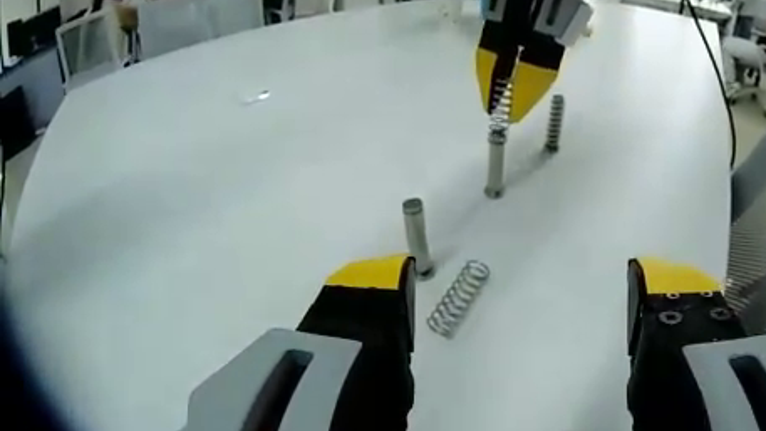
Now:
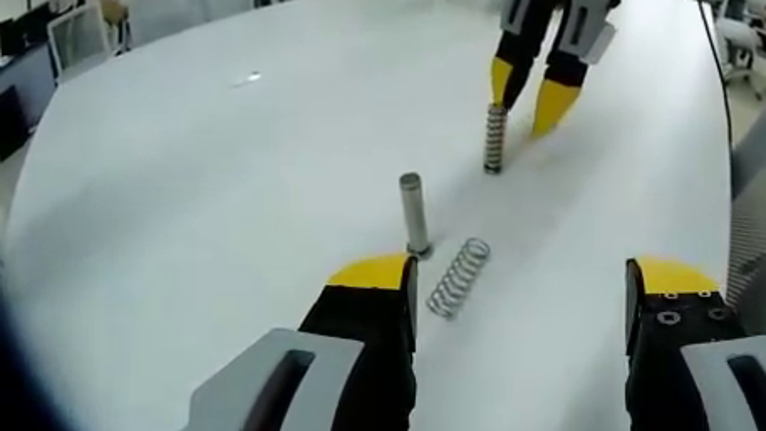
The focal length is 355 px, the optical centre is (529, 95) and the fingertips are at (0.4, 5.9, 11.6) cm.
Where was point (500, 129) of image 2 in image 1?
[499, 149]
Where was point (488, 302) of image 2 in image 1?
[487, 322]
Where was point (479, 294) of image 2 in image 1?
[478, 314]
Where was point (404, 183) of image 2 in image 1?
[407, 208]
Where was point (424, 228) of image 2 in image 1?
[426, 251]
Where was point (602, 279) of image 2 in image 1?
[600, 296]
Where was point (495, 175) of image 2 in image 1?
[496, 198]
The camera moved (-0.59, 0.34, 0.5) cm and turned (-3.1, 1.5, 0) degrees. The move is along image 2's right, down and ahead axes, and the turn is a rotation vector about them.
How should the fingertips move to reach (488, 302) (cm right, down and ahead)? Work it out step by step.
In image 1: (487, 322)
Lens distortion: too large to triangulate
Estimated depth ≈ 16.8 cm
Right of the camera ≈ -2.2 cm
Down from the camera ≈ 11.2 cm
From the fingertips = (right, down, depth) - fingertips = (-2.2, 11.2, 16.8) - (0.4, 5.9, 11.6) = (-2.6, 5.3, 5.2) cm
Between the fingers? no
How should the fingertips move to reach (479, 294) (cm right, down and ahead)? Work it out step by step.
In image 1: (478, 314)
Lens distortion: too large to triangulate
Estimated depth ≈ 17.2 cm
Right of the camera ≈ -2.8 cm
Down from the camera ≈ 10.9 cm
From the fingertips = (right, down, depth) - fingertips = (-2.8, 10.9, 17.2) - (0.4, 5.9, 11.6) = (-3.2, 5.0, 5.6) cm
Between the fingers? no
